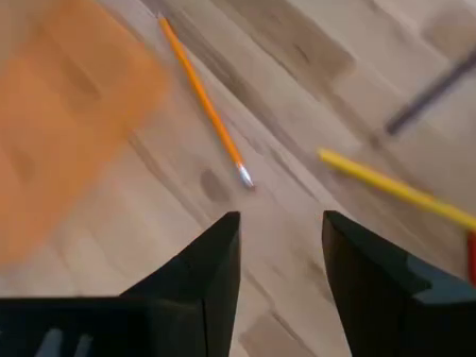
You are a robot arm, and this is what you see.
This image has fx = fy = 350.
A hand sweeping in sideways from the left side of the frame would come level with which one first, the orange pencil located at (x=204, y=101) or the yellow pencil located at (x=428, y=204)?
the orange pencil
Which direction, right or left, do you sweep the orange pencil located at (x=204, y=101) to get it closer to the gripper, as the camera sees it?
right
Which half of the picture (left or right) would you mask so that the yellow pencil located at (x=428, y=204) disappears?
right
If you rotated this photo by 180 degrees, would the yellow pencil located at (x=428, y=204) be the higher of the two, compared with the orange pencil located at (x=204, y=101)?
yes
